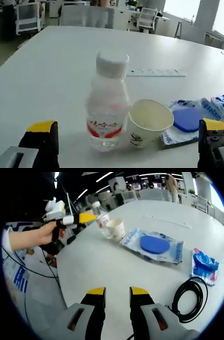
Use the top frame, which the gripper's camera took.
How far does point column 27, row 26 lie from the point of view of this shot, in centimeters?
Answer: Approximately 174.8 cm.
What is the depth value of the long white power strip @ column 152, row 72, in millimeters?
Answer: The depth is 444 mm.
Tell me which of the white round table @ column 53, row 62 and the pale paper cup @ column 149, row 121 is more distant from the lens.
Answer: The white round table is the more distant one.
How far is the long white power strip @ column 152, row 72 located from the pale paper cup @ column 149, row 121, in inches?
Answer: Just about 10.1 in.
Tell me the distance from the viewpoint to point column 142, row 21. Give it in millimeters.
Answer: Its depth is about 2860 mm.
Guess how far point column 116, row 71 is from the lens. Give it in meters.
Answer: That's 0.113 m.
